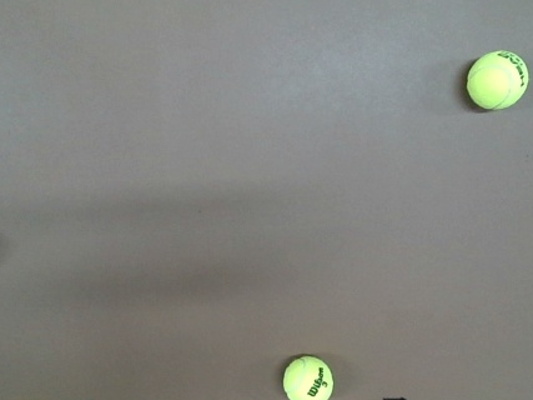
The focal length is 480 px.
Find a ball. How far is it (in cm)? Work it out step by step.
Position in the image: (498, 78)
Edge pixels: (498, 51), (498, 109)
Size in the image = 109 − 51 = 58 px
True size ≈ 6.5 cm
Depth = focal length × true size / size in the image = 480 × 6.5 / 58 = 53.8 cm
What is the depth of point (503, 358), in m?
0.69
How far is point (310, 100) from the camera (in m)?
0.61
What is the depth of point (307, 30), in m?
0.59
